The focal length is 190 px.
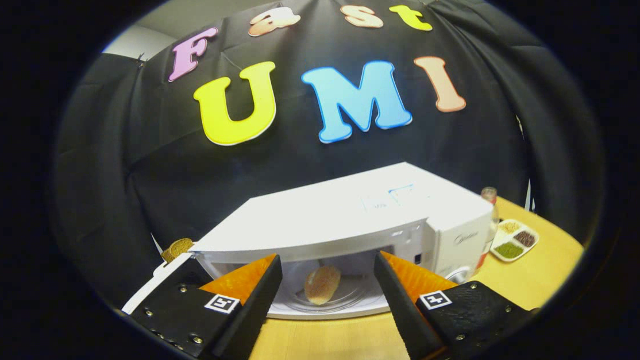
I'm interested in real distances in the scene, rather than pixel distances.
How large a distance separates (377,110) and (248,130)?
443 mm

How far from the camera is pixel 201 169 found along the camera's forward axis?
0.59 m

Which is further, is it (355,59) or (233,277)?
(355,59)

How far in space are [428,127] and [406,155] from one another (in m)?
0.15

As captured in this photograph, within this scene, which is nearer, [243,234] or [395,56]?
[243,234]

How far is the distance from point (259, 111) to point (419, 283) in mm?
634

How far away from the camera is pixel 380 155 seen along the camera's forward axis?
1.914 ft

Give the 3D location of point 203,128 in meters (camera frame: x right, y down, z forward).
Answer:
(-0.435, -0.218, 0.562)

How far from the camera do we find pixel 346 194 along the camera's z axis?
11.20 inches

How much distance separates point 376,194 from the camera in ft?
0.81

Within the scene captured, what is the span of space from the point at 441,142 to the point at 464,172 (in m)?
0.18

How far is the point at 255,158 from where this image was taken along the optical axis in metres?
0.59

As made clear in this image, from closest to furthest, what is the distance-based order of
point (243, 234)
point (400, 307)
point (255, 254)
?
point (400, 307), point (255, 254), point (243, 234)

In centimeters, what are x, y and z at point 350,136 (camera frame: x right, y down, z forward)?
(9.7, -15.9, 57.7)

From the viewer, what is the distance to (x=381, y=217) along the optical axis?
18.1 centimetres

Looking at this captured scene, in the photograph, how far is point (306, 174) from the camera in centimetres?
59.9

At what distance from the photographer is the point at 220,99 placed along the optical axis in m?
0.54

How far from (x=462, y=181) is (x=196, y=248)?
84.8 centimetres

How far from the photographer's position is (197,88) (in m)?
0.53

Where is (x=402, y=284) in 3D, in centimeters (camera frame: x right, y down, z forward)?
(4.8, 7.0, 8.5)

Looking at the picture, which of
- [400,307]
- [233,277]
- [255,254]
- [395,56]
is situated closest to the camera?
[400,307]

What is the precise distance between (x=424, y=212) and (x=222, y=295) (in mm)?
186

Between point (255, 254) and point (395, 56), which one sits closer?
point (255, 254)
